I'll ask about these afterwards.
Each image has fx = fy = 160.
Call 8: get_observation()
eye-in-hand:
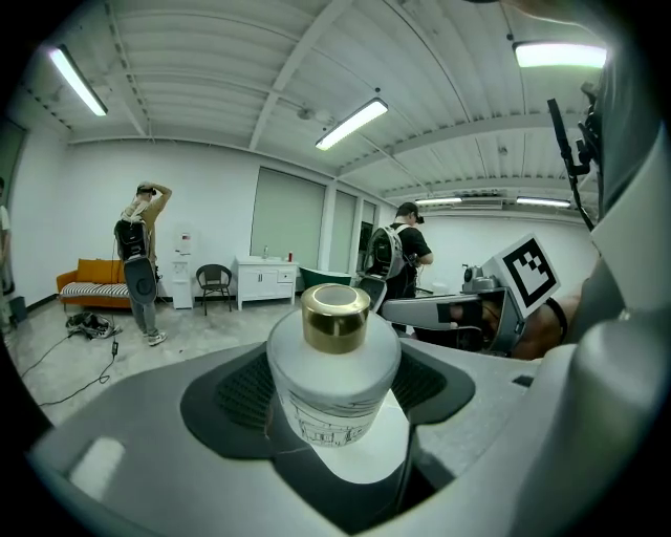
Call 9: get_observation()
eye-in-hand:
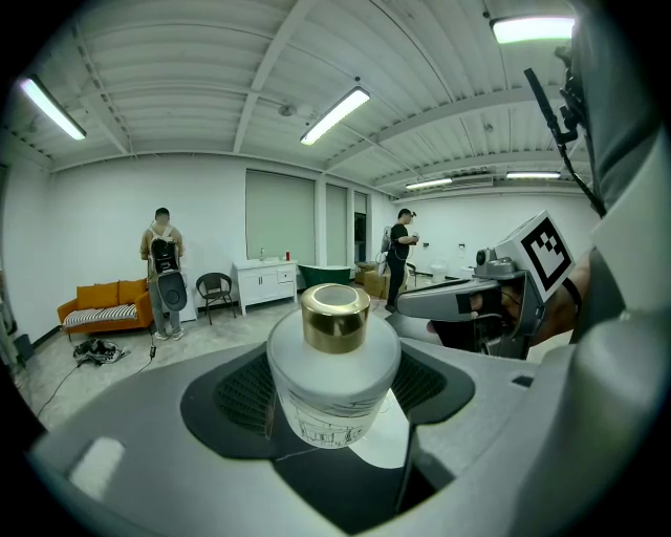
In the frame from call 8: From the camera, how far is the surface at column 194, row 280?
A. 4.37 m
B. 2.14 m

B

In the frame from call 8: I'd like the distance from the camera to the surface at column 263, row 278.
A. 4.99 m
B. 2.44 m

B

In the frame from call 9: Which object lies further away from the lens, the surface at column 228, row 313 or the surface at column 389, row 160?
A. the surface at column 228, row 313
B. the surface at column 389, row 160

B

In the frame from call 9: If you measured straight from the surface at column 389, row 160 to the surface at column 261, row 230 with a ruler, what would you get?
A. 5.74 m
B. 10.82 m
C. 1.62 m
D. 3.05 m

D

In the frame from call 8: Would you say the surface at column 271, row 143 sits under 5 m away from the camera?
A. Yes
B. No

A

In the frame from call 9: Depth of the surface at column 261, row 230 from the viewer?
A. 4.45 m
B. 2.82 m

B

